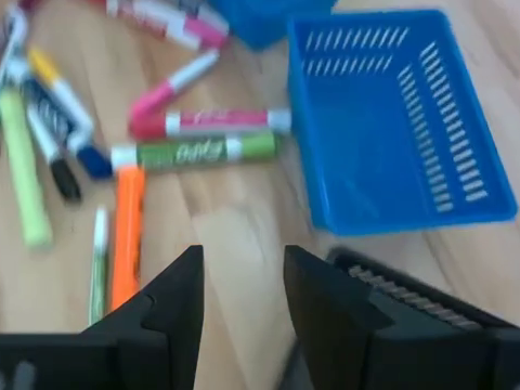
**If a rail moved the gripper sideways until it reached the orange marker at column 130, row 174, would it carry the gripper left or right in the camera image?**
left

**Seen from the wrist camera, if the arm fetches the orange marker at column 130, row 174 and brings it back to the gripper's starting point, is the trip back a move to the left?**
no

